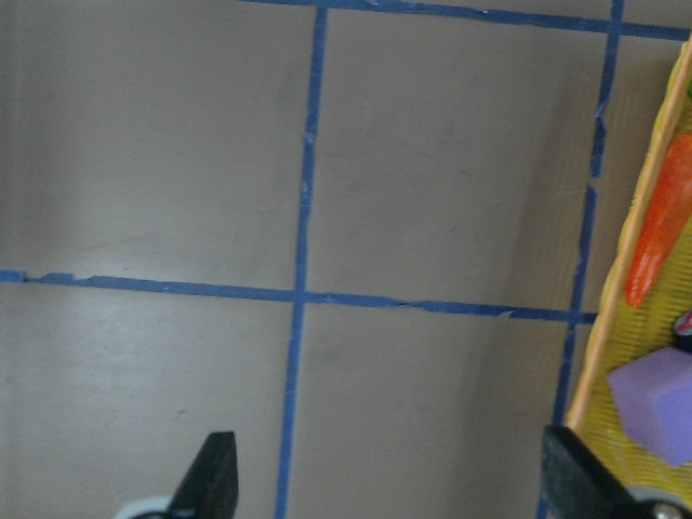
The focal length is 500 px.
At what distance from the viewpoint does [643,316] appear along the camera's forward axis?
1.386 ft

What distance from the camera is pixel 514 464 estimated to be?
447 mm

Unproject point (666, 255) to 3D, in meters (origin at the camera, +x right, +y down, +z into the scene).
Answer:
(0.251, 0.000, 0.399)

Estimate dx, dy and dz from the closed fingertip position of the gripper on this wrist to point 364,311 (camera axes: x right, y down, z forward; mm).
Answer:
(0, -12, 267)

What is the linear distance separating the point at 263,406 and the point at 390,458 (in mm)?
123

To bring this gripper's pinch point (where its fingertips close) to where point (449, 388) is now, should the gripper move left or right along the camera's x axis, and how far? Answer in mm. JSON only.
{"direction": "right", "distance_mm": 74}

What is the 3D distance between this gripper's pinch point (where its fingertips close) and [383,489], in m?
0.33

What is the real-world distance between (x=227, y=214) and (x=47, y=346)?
0.19m

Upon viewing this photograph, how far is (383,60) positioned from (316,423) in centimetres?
31.2

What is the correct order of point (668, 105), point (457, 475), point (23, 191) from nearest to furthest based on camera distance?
1. point (668, 105)
2. point (23, 191)
3. point (457, 475)

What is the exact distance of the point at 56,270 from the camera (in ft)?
1.37

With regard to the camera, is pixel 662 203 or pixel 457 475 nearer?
pixel 662 203

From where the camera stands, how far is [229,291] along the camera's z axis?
42.2 centimetres

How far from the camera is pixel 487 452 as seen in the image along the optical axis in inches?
17.53

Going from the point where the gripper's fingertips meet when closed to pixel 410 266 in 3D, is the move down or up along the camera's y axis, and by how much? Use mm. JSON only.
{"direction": "up", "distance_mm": 51}

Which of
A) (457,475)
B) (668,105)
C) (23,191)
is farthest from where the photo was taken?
(457,475)

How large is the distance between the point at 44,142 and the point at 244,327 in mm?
221

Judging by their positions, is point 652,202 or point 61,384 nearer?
point 652,202

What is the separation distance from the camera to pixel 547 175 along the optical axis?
1.360 ft

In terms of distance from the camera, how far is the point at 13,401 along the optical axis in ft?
1.41

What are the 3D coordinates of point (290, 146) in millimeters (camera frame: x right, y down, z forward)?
(-51, -89, 408)

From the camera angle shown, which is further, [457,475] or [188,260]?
[457,475]

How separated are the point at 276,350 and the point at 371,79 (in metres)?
0.24

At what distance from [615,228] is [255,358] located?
0.33m

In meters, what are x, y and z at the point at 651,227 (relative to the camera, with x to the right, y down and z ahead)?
(0.236, -0.023, 0.394)

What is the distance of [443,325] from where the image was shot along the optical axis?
430mm

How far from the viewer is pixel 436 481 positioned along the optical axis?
0.45m
